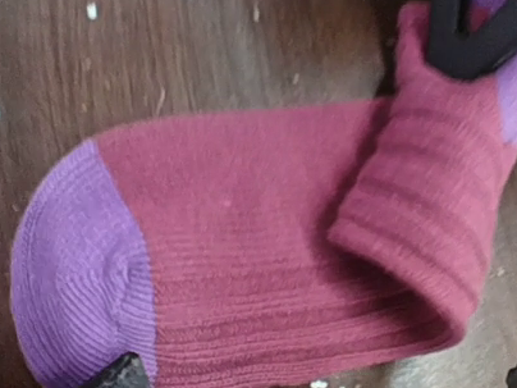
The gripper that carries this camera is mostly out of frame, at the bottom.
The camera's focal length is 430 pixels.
left or right from the gripper to the sock near (257, 251): Left
forward reach from the gripper tips to the sock near (257, 251): 1.0 inches
